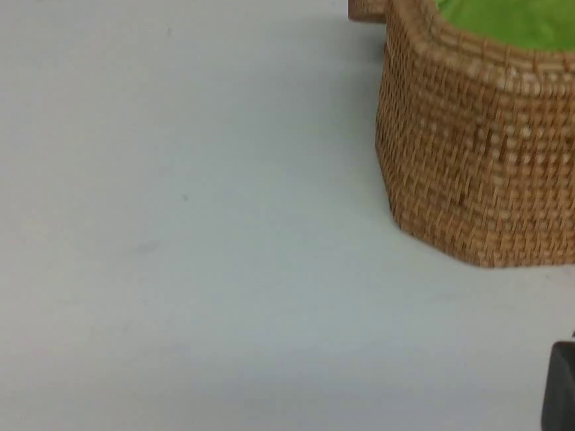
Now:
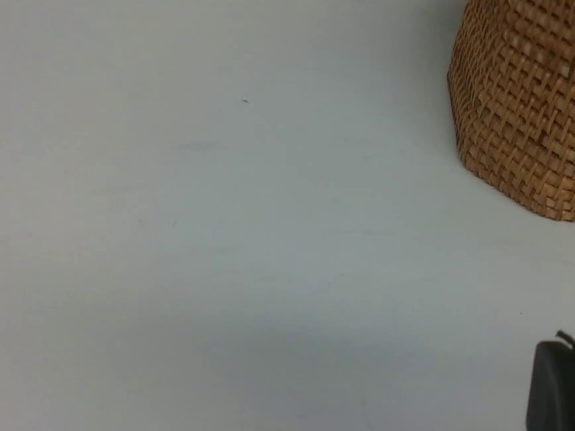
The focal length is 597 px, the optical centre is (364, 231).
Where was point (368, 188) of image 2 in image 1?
[313, 267]
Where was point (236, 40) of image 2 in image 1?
[177, 137]
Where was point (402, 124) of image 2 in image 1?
[340, 196]
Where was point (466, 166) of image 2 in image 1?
[401, 228]
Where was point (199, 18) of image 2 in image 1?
[140, 120]
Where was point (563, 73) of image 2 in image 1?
[468, 146]
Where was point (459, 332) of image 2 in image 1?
[408, 397]
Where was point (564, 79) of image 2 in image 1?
[469, 150]
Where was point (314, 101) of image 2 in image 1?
[256, 187]
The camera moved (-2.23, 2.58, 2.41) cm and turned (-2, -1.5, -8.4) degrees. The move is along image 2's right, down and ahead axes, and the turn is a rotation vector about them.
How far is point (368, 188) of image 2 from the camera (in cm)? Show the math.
Same point in image 1: (313, 267)
Lens distortion: small
Without the rotation = (313, 267) rotated by (2, 1.5, 8.4) degrees = (326, 239)
Shift in y = 239 - 188 = 51 px
Pixels from centre = 239 - 231 = 8 px
Depth = (focal length * move down - pixels from centre * move ahead) / shift = (597 * 2.58 - 8 * 2.41) / 51 = (1540.26 - 19.28) / 51 = 1520.98 / 51 = 29.8 cm
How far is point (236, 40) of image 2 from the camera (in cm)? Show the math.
Same point in image 1: (177, 137)
Lens distortion: small
Without the rotation = (177, 137) rotated by (2, 1.5, 8.4) degrees = (210, 91)
Shift in y = 91 - 40 = 51 px
Pixels from centre = 91 - 231 = -140 px
Depth = (focal length * move down - pixels from centre * move ahead) / shift = (597 * 2.58 - (-140) * 2.41) / 51 = (1540.26 - (-337.4)) / 51 = 1877.66 / 51 = 36.8 cm
